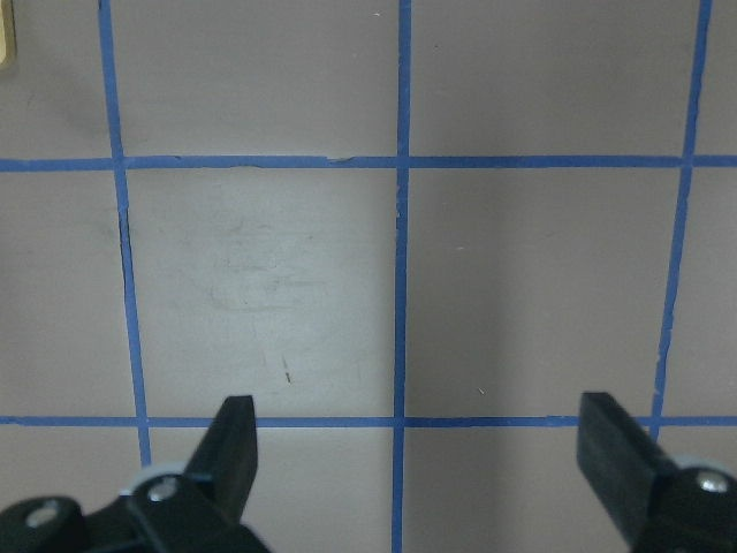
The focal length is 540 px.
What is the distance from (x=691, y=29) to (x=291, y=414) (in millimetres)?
469

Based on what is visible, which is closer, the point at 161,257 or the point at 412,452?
the point at 161,257

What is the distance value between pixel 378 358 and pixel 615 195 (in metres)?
0.249

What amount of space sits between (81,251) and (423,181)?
0.301 m

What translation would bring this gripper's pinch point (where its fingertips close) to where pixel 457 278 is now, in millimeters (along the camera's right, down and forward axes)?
(58, -36, 312)

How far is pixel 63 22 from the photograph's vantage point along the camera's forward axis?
427 millimetres

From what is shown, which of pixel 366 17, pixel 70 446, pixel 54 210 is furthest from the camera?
pixel 70 446

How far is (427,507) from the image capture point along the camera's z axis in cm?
51.9

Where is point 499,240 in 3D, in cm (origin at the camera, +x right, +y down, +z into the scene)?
(10.5, -3.0, 46.5)

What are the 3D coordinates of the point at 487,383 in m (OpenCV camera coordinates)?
(0.100, 0.099, 0.492)

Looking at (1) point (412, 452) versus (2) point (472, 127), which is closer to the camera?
(2) point (472, 127)

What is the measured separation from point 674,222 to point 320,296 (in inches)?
12.28

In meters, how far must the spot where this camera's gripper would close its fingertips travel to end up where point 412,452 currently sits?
0.371

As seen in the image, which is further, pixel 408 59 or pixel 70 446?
pixel 70 446

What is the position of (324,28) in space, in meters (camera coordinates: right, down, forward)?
(-0.043, -0.196, 0.429)

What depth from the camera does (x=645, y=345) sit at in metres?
0.485

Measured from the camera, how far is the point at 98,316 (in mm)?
478

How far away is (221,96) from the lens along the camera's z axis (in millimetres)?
439

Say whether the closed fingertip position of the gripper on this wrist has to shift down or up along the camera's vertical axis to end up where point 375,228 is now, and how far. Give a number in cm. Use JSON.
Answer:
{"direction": "up", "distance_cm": 7.8}

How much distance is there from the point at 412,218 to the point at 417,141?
0.210 ft

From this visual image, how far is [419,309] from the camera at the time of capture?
1.566ft

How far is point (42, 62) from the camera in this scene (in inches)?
17.07

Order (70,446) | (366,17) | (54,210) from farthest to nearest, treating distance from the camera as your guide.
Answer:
1. (70,446)
2. (54,210)
3. (366,17)

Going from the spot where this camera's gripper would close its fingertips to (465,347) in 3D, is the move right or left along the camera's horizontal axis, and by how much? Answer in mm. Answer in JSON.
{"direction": "right", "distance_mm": 68}

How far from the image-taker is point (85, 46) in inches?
16.97

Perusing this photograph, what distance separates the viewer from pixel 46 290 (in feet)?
1.552

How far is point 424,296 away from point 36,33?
1.255ft
